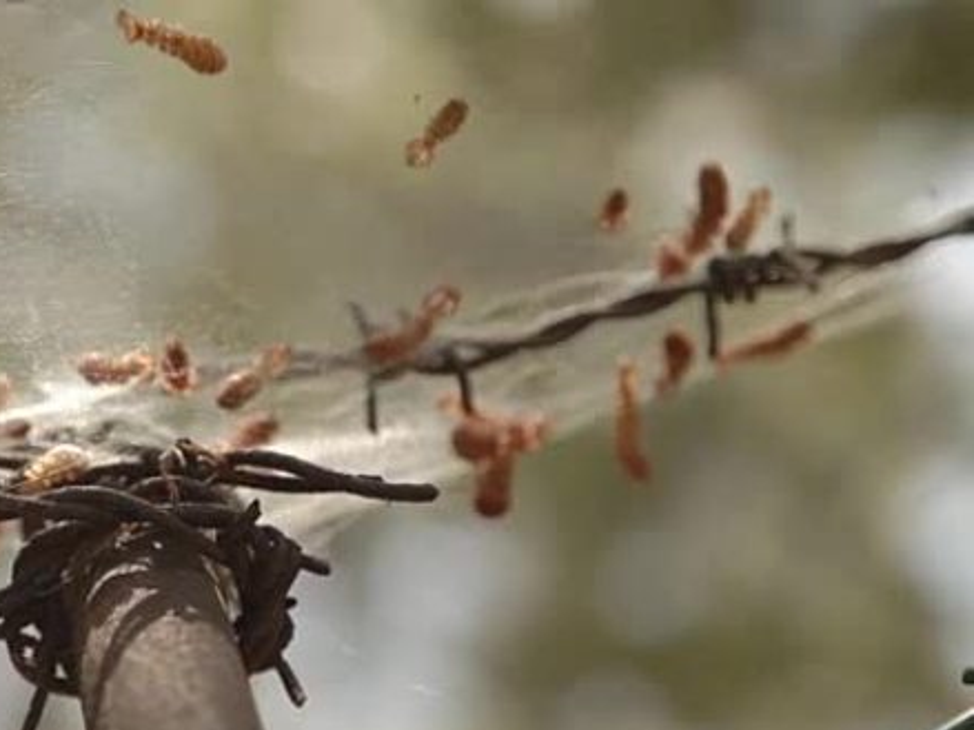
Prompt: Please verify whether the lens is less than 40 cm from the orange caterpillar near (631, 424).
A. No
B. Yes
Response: A

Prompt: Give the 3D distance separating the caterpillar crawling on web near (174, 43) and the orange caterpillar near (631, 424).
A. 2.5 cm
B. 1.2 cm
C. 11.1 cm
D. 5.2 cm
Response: C

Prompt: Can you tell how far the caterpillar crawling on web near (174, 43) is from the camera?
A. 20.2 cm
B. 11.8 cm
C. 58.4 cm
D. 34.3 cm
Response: C

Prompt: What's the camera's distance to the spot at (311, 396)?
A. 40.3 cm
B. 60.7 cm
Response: B

